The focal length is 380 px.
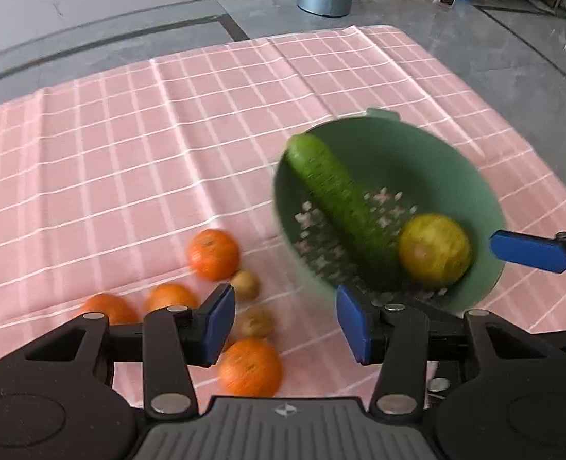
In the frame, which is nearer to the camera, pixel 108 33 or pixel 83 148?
pixel 83 148

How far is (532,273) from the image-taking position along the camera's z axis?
0.354m

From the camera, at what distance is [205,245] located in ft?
0.984

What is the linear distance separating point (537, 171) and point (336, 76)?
31.9 centimetres

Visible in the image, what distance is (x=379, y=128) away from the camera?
34.3 centimetres

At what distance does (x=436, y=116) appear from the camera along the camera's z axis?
48.3 cm

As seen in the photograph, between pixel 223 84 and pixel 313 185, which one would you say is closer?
pixel 313 185

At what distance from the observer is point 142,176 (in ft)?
1.237

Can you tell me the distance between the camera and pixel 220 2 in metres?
1.476

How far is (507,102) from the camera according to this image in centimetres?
127.0

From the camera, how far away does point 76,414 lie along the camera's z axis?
0.179ft

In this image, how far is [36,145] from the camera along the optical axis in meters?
0.385

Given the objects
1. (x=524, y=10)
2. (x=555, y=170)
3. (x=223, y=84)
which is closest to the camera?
(x=223, y=84)

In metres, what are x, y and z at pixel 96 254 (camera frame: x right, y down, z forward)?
(-0.170, 0.025, 0.323)

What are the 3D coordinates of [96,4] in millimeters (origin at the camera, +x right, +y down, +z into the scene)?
(-791, -926, 1267)

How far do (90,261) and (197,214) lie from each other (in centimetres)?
11.1

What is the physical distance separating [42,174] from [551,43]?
2.686 m

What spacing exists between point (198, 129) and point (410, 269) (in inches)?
10.83

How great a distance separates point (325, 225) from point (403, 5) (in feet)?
6.006

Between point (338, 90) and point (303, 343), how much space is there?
0.342m

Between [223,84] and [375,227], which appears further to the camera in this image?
[223,84]

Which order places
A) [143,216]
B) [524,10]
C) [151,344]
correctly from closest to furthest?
[151,344]
[143,216]
[524,10]

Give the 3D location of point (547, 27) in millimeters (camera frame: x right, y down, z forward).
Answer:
(1877, -1382, 1953)
